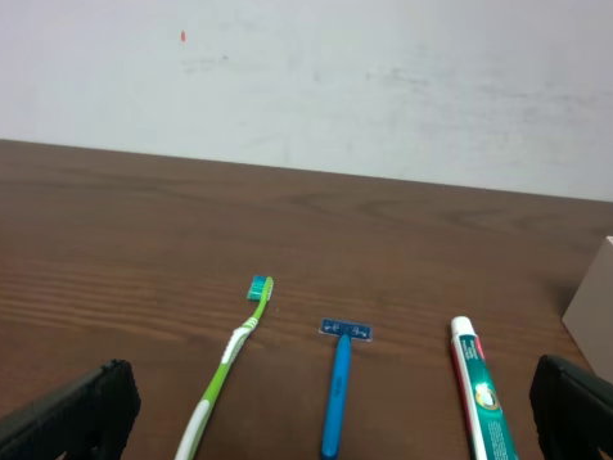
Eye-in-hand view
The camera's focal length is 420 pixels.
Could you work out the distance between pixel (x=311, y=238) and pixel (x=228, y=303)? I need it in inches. 5.3
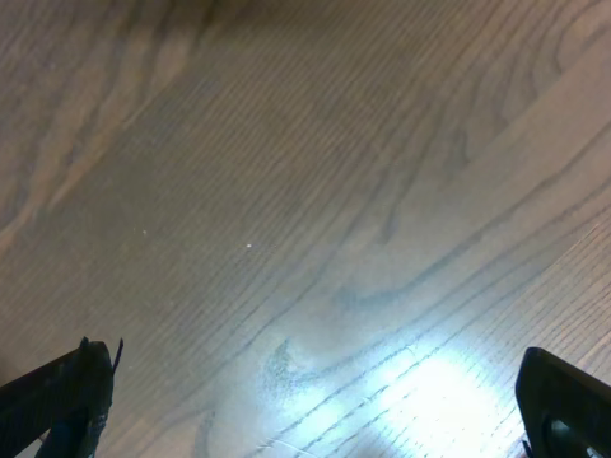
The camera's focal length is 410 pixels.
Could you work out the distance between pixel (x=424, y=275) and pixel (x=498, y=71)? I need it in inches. 5.8
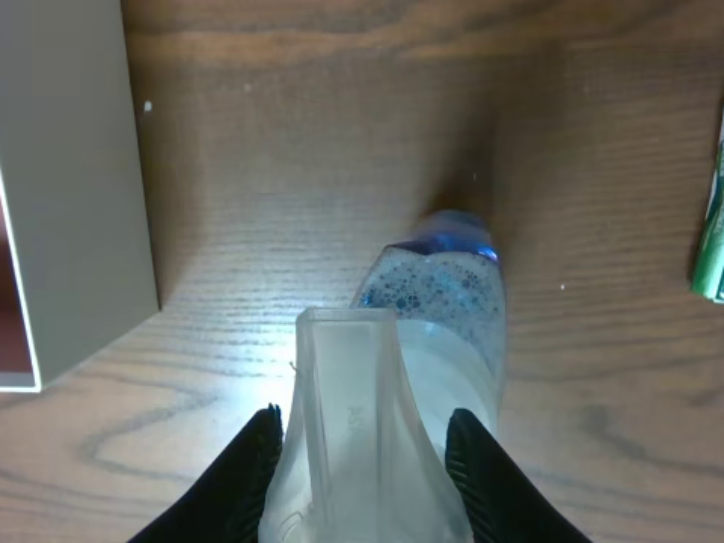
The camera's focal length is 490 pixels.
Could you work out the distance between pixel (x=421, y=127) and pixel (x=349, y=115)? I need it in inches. 1.4
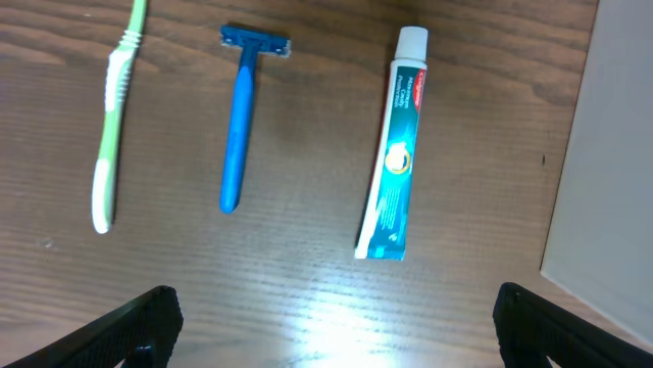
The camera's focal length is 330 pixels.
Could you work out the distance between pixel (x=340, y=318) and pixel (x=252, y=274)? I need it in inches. 2.7
